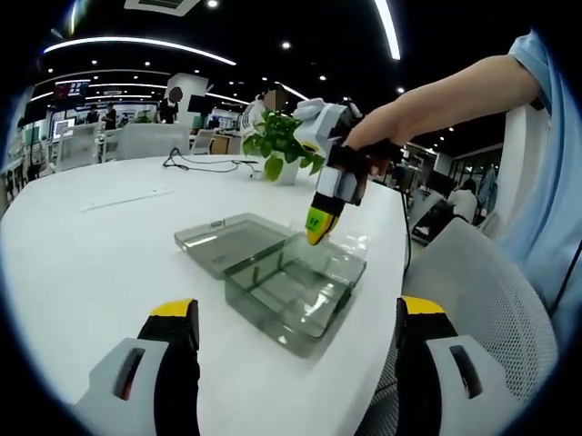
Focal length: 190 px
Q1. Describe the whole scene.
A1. An open, see-through plastic box lies on a white table, with a green leafy plant and a black cable further back. A person in light blue reaches in from the right holding a device with a yellow tip, and two more yellow-tipped gripper fingers show at the bottom. Behind is an office with a dark ceiling, strip lights, desks and people.

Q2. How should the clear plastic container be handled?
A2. Gently, keeping it level

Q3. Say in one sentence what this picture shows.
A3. A hand holds a gripper-like device with a yellow tip over an open, clear plastic box on a white table in an office.

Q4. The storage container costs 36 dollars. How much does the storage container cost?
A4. 36 dollars

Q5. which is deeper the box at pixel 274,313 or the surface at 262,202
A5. surface at 262,202

